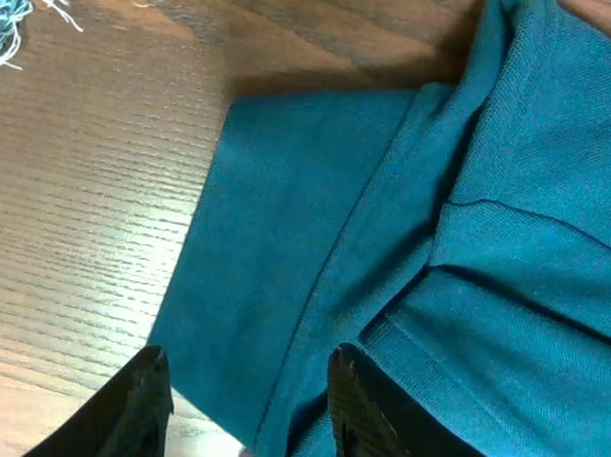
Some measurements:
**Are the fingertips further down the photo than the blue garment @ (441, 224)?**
Yes.

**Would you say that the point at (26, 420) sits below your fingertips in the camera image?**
Yes.

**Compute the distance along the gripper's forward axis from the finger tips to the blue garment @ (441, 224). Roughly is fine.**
Around 0.10 meters.

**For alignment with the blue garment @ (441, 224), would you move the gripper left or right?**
Right.

